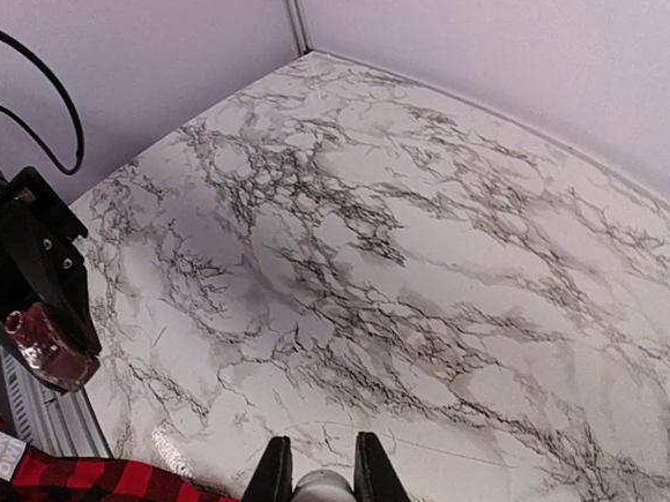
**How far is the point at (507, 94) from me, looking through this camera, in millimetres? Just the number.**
573

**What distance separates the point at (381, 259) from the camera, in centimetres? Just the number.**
45.0

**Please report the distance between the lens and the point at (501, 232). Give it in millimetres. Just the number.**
445

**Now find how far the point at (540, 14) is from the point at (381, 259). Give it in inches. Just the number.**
16.2

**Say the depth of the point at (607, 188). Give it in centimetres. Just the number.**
45.8

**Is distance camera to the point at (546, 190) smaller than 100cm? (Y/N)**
Y

